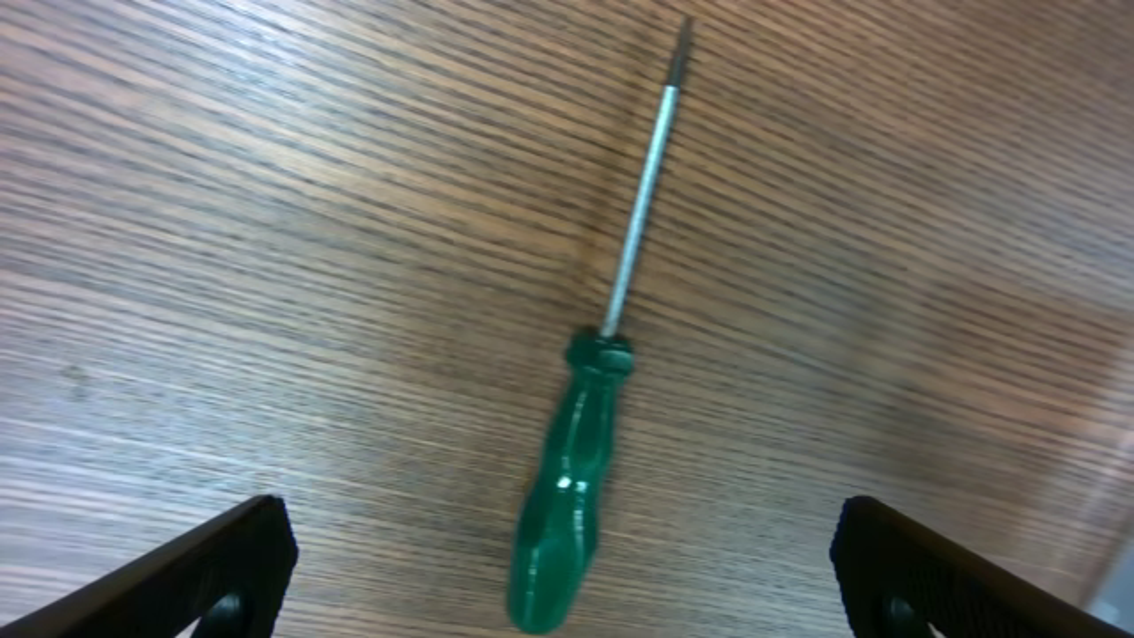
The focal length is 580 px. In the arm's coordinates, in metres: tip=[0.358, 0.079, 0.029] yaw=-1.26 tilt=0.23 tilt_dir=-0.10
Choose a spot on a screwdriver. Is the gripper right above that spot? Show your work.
Screwdriver: pixel (557, 529)
Going straight down, the gripper lands at: (551, 444)
Gap right in the image ≈ 0.001 m
Gap up in the image ≈ -0.018 m
Image right, in the arm's axes = (cos(yaw), sin(yaw)) = (cos(-1.26), sin(-1.26)) = (0.306, -0.952)
Image up, in the arm's axes = (-sin(yaw), cos(yaw)) = (0.952, 0.306)
Move = gap right × image right + gap up × image up = 0.001 × (0.306, -0.952) + (-0.018) × (0.952, 0.306) = (-0.017, -0.006) m
Target = tip + move = (0.358, 0.079) + (-0.017, -0.006) = (0.341, 0.073) m
Distance to move = √((-0.017)² + (-0.006)²) = 0.018 m
Lined up (within 0.02 m)? 0.018 < 0.02, so yes
